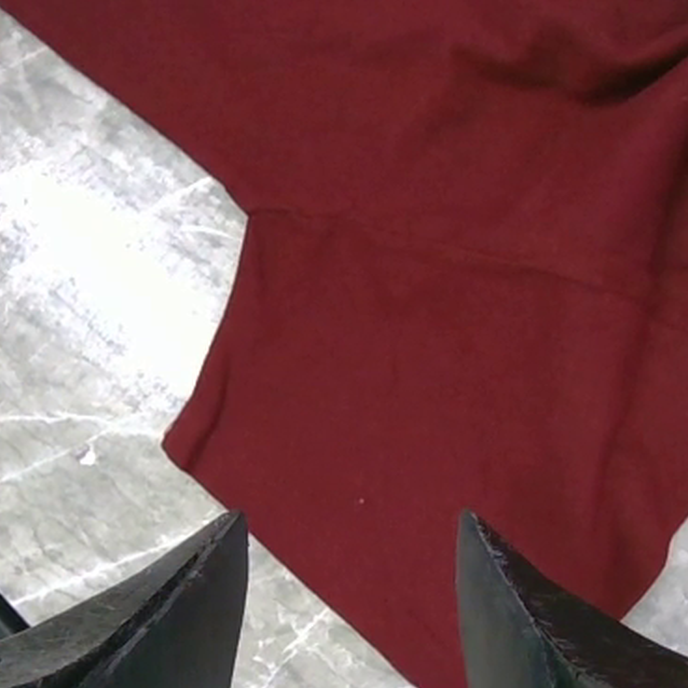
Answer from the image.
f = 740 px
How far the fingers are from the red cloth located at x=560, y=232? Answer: That's about 0.169 m.
